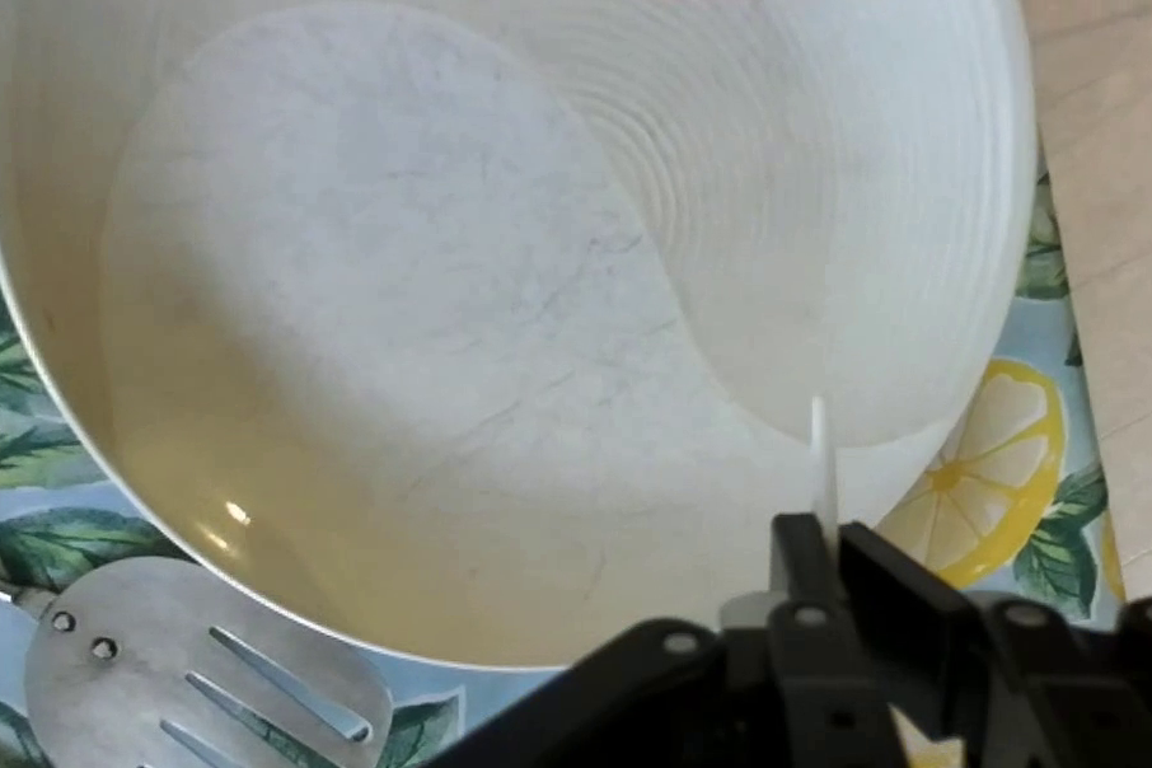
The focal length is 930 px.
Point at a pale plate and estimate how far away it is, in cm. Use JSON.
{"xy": [421, 319], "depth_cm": 22.1}
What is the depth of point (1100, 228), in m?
1.154
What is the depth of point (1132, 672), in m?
0.116
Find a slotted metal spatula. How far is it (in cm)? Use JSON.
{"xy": [168, 663], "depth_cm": 23.2}
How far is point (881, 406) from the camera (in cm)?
24.7
